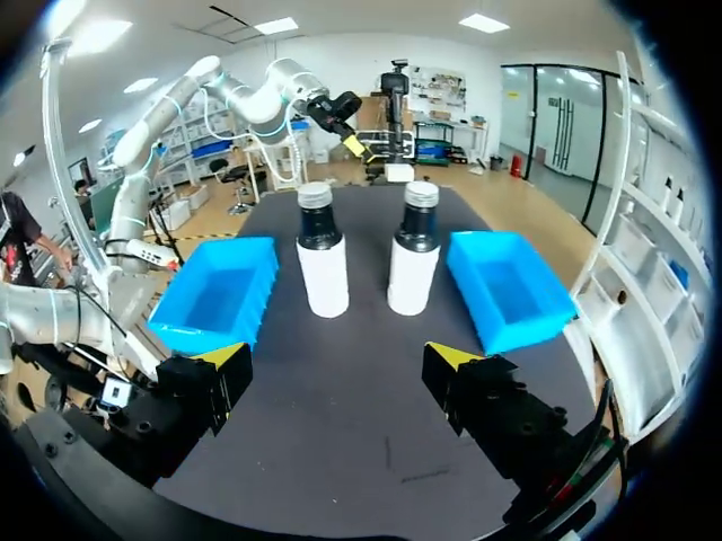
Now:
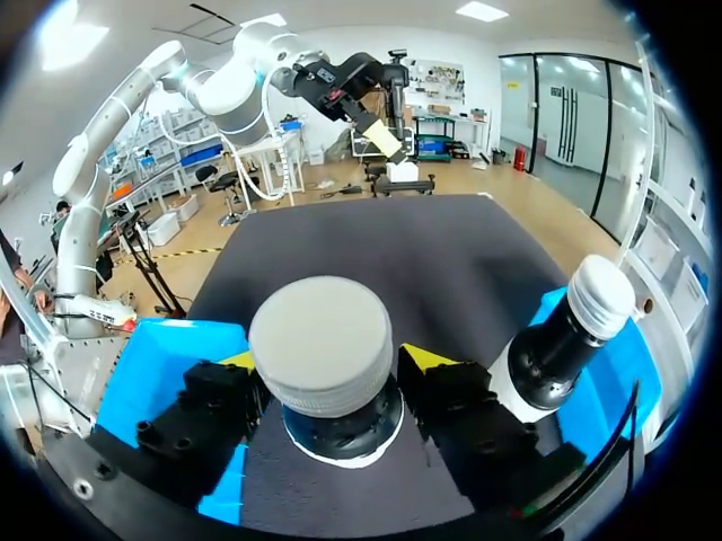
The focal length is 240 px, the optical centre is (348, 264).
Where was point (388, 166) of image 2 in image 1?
[387, 167]
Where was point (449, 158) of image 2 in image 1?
[447, 162]
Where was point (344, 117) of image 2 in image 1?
[336, 133]
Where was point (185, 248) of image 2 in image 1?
[196, 233]
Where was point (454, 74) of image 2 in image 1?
[456, 82]
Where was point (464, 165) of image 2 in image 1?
[461, 169]
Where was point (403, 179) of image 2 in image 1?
[399, 180]
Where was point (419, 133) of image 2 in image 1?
[419, 137]
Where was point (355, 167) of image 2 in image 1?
[357, 167]
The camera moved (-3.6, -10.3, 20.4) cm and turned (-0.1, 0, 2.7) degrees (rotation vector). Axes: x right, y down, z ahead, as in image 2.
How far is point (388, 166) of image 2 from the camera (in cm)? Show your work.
Same point in image 1: (387, 167)
Lens distortion: too large to triangulate
Depth by eye ≈ 227.1 cm
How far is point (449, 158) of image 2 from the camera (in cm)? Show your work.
Same point in image 1: (447, 162)
Lens distortion: too large to triangulate
Depth by eye ≈ 329.1 cm
